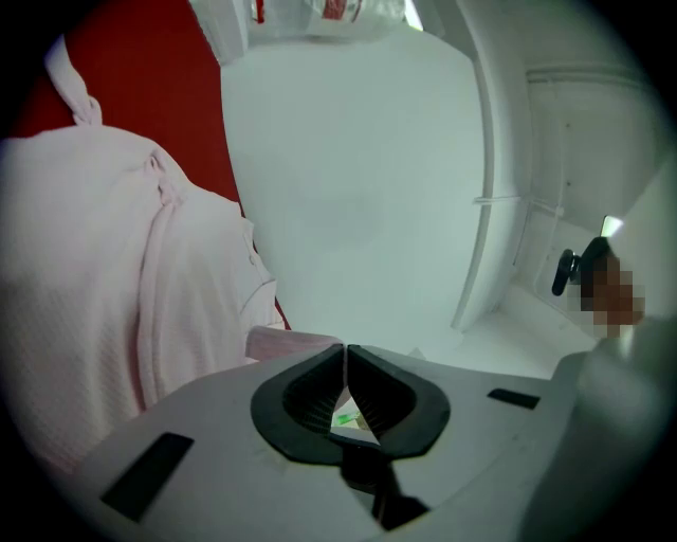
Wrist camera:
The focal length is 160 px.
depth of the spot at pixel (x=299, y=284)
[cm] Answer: Along the camera's viewing axis, the spot at pixel (x=299, y=284) is 64cm out.
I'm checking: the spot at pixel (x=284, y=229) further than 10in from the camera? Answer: yes
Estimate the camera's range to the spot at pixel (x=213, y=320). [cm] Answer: The spot at pixel (x=213, y=320) is at a depth of 16cm.
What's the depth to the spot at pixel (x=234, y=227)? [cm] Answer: From the lens, the spot at pixel (x=234, y=227) is about 31cm away.
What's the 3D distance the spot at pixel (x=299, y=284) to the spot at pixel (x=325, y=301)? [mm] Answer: The distance of the spot at pixel (x=299, y=284) from the spot at pixel (x=325, y=301) is about 151mm.
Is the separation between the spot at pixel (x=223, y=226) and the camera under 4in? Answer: no
